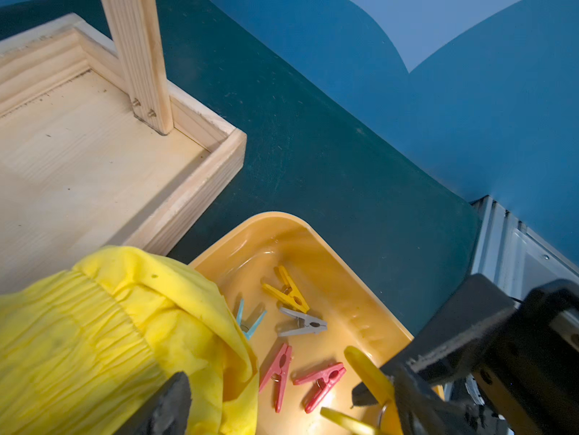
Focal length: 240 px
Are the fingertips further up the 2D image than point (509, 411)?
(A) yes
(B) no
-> A
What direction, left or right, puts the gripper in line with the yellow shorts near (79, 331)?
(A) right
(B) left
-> B
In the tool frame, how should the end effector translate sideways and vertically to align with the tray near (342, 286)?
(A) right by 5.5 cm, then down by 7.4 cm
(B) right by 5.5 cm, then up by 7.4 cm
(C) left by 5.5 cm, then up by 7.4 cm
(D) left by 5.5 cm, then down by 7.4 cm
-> A
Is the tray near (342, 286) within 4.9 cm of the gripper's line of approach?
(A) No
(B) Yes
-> A
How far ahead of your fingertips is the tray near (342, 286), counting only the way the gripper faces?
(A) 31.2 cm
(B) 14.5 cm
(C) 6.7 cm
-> B
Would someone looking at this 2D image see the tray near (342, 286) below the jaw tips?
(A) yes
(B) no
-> B
